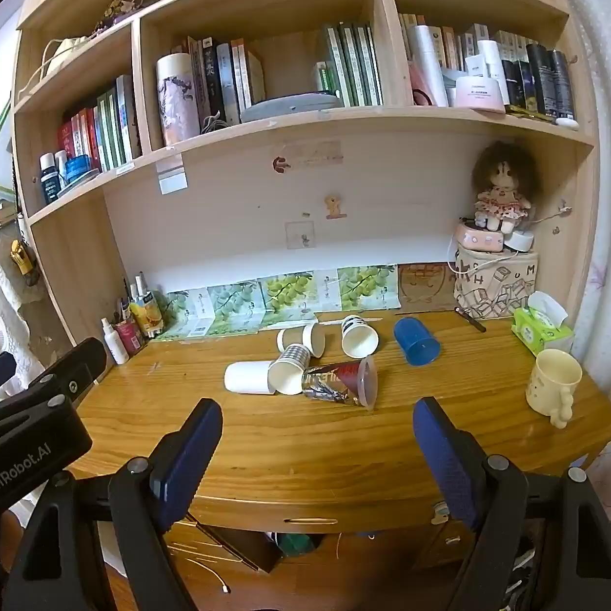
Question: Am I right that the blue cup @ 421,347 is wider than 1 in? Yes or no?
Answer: Yes

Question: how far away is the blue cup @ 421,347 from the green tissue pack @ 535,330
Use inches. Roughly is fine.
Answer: Straight line: 10 in.

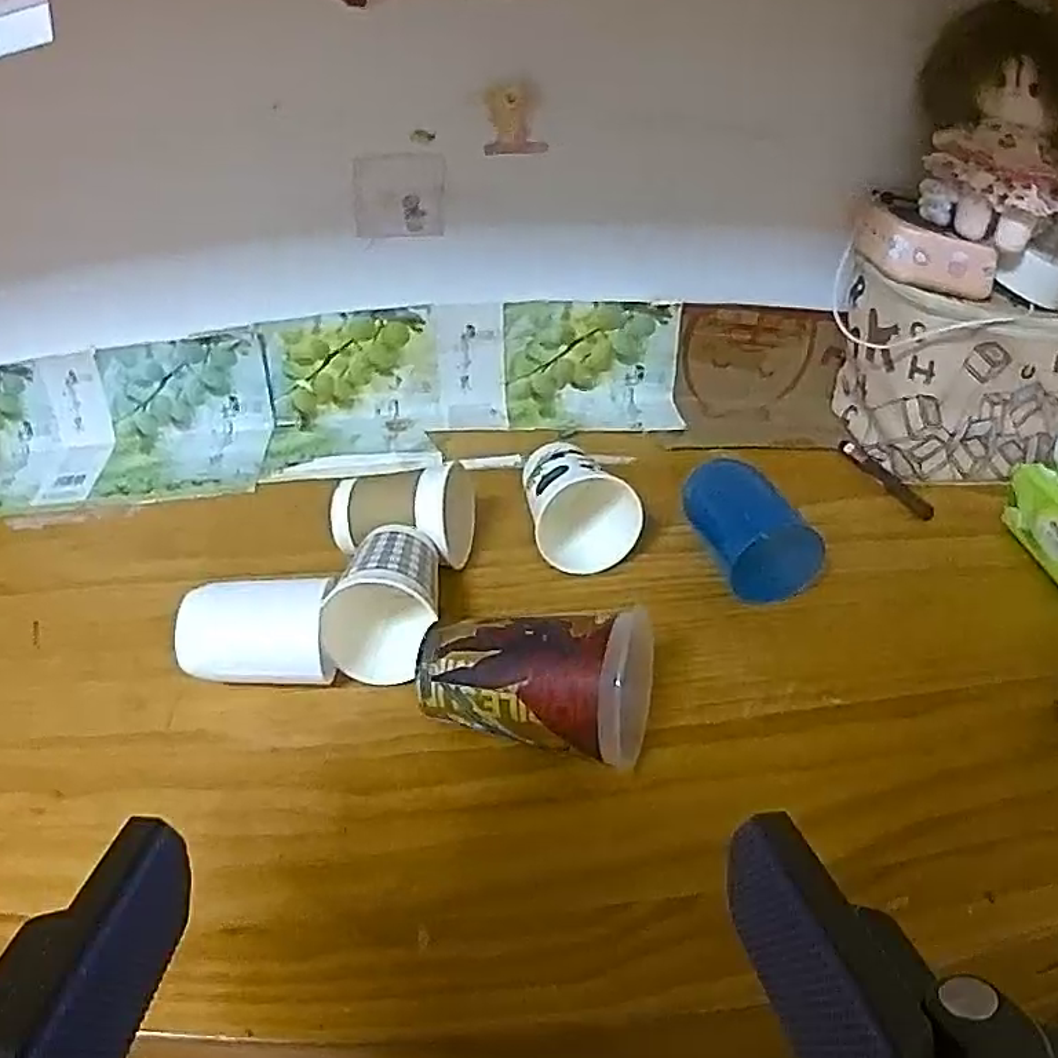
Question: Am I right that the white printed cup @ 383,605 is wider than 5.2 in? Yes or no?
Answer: No

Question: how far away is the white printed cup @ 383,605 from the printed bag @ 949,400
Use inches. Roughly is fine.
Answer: Straight line: 19 in.

